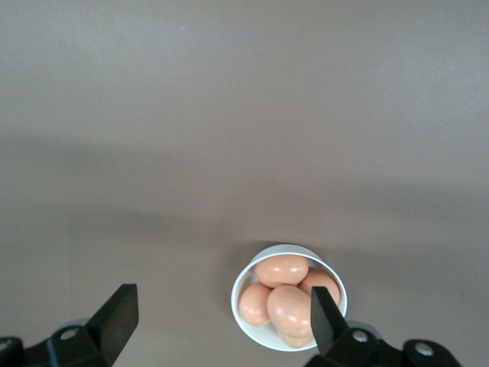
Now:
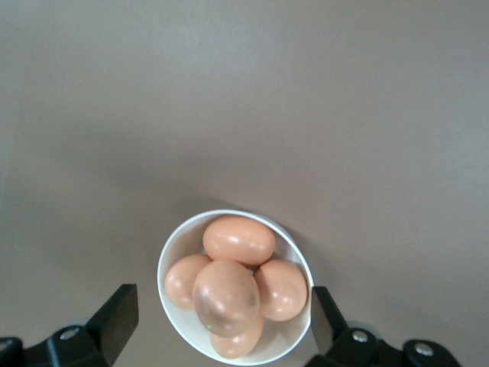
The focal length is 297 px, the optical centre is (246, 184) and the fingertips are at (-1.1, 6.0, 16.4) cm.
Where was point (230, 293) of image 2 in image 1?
[298, 310]
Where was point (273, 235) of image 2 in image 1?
[304, 258]
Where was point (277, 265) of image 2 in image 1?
[314, 277]
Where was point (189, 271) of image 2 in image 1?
[255, 299]
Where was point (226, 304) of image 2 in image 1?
[296, 317]
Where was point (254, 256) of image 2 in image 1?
[296, 276]
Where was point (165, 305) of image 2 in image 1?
[243, 326]
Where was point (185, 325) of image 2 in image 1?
[261, 336]
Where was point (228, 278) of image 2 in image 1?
[295, 301]
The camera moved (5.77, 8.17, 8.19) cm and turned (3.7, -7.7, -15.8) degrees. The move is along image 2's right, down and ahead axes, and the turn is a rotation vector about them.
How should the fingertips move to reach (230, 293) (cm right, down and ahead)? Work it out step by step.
Match in image 1: (298, 310)
Lens distortion: small
With the camera's turn undone = (298, 310) rotated by (-3.7, 7.7, 15.8) degrees = (300, 352)
Shift in x = 300 - 230 = 70 px
Pixels from centre = 300 - 246 = 54 px
Depth = (focal length * move right - pixels from centre * move ahead) / shift = (297 * 5.77 - 54 * 8.19) / 70 = (1713.69 - 442.26) / 70 = 1271.43 / 70 = 18.2 cm
Right of the camera = (x - centre x) * depth / focal length = (230 - 246) * 18.2 / 297 = -1.0 cm
Down from the camera = (y - centre y) * depth / focal length = (293 - 184) * 18.2 / 297 = 6.7 cm
From the fingertips = (right, down, depth) - fingertips = (-1.0, 6.7, 18.2) - (-1.1, 6.0, 16.4) = (0.1, 0.7, 1.8) cm
Would closing now pinch that exact spot? no
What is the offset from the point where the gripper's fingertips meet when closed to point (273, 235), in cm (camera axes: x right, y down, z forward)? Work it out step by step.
Match in image 1: (304, 258)
Lens distortion: small
With the camera's turn undone = (304, 258) rotated by (-3.7, 7.7, 15.8) degrees = (321, 301)
Shift in y = 301 - 235 = 66 px
Pixels from centre = 301 - 184 = 117 px
Depth = (focal length * move down - pixels from centre * move ahead) / shift = (297 * 8.17 - 117 * 8.19) / 66 = (2426.49 - 958.23) / 66 = 1468.26 / 66 = 22.2 cm
Right of the camera = (x - centre x) * depth / focal length = (273 - 246) * 22.2 / 297 = 2.0 cm
Down from the camera = (y - centre y) * depth / focal length = (235 - 184) * 22.2 / 297 = 3.8 cm
From the fingertips = (right, down, depth) - fingertips = (2.0, 3.8, 22.2) - (-1.1, 6.0, 16.4) = (3.1, -2.2, 5.8) cm
Would closing now pinch that exact spot? no
